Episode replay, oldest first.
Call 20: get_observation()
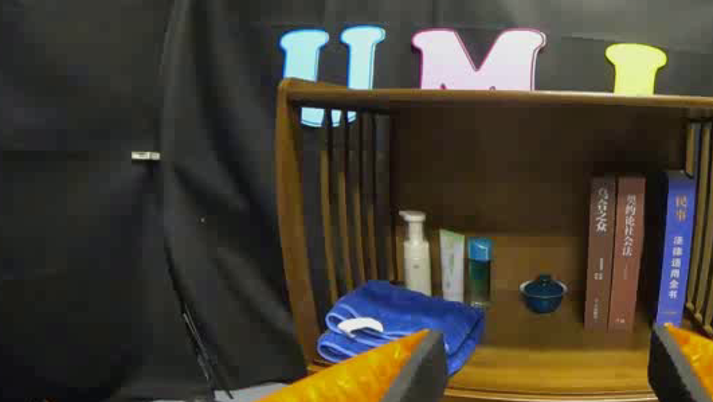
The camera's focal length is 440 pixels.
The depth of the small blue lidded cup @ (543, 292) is 25.3 inches.
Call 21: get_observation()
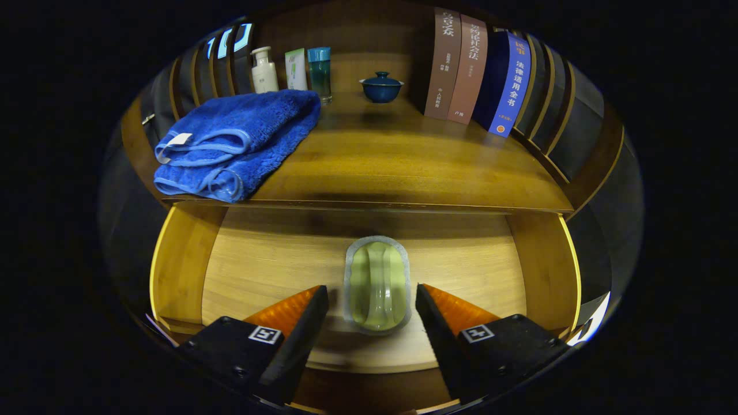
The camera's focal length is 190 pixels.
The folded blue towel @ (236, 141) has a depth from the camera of 4.4 inches.
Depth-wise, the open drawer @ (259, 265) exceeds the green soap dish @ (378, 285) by 1.5 inches.
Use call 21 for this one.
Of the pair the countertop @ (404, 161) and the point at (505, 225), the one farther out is the point at (505, 225).
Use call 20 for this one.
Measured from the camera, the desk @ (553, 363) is 19.8 inches away.
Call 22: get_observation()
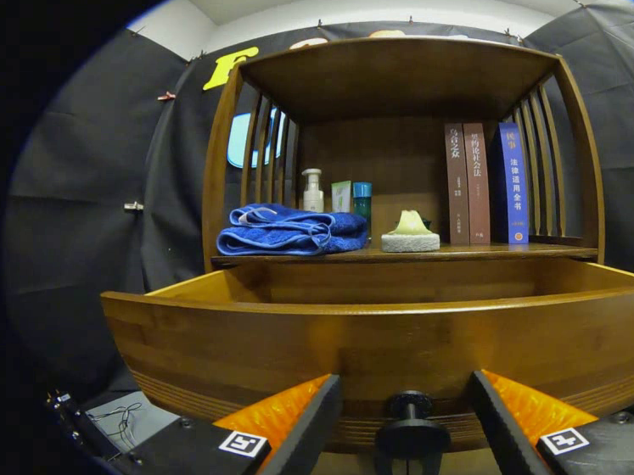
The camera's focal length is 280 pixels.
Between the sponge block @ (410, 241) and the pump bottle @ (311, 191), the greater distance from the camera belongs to the pump bottle.
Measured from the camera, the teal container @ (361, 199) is 22.0 inches away.
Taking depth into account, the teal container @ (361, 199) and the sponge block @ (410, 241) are 10.5 inches apart.
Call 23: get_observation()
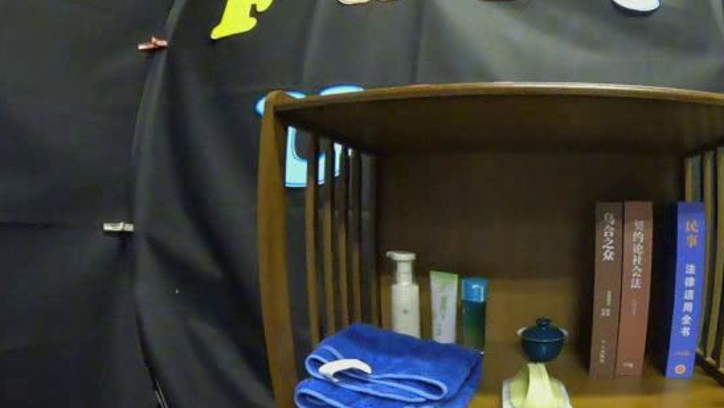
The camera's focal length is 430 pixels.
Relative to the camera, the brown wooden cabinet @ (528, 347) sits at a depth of 22.3 inches.
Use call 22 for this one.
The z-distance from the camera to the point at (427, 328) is 4.8 inches.
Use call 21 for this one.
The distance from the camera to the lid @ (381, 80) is 9.0 inches.
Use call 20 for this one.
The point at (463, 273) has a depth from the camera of 28.4 inches.
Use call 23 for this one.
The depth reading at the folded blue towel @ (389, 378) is 17.1 inches.
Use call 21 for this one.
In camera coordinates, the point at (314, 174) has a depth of 6.0 inches.
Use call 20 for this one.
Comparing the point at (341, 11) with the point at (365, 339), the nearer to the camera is the point at (365, 339).
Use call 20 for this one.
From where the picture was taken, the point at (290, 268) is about 20.9 inches away.
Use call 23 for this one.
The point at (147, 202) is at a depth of 51.1 inches.
